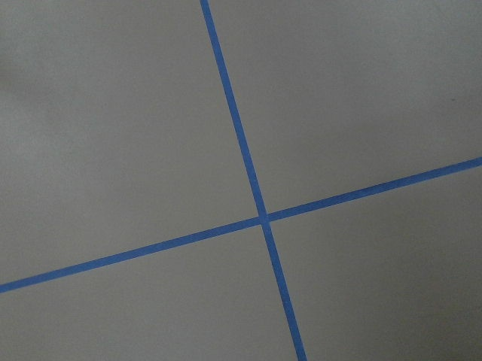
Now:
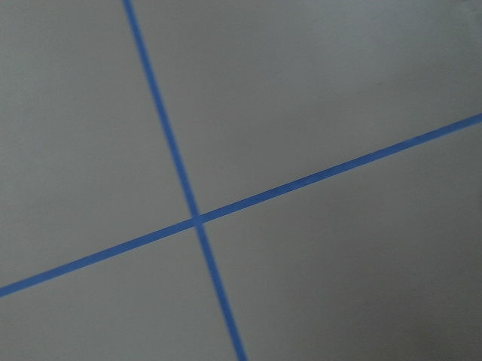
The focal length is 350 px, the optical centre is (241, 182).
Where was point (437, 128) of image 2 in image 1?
out of view
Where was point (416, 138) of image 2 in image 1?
out of view
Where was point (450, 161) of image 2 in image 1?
out of view
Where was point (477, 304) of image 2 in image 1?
out of view
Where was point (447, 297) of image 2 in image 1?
out of view
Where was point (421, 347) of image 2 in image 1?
out of view
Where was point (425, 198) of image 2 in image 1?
out of view
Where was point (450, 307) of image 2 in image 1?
out of view
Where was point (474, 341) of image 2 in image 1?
out of view
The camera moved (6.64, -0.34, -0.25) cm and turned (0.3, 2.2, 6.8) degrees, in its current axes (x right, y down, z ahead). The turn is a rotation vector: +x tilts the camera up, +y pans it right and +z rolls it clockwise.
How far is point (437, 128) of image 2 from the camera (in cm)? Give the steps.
Same point in image 1: out of view, so can't triangulate
Depth: about 42.0 cm
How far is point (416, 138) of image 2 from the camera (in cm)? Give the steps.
Same point in image 1: out of view, so can't triangulate
Depth: about 41.9 cm
